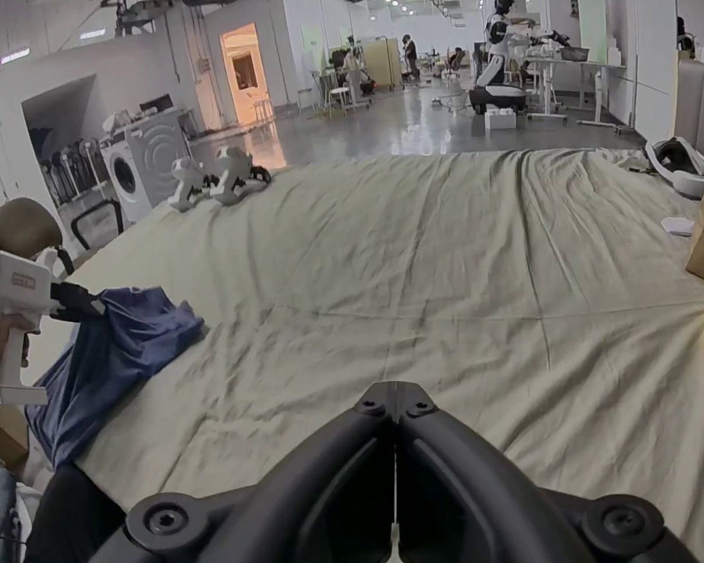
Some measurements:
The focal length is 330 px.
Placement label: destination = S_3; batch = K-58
camera to the bed at [441, 262] distance pls Answer: 540mm or so.
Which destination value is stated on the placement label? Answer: The stated destination is S_3.
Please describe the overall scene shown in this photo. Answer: A wide surface covered with a wrinkled, pale green cloth fills the foreground, with a black gripper at the bottom edge and a blue cloth held by another device at the left. Beyond it lies a large indoor space with a shiny grey floor, a white front-loading machine, tables and several people. A black and white robot stands near a table towards the upper right.
What is the true 3D distance from the bed at [441, 262] to the surface at [444, 159]? Answer: I get 561mm.
How far away does the surface at [536, 404] sit from the point where this was shot? Answer: Roughly 304mm from the viewpoint.
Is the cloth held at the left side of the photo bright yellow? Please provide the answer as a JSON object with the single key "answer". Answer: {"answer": "no"}
I want the one farther from the camera, the surface at [200, 165] or the surface at [444, 159]. Answer: The surface at [200, 165] is further away.
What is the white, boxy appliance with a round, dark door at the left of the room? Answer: A front-loading washing machine
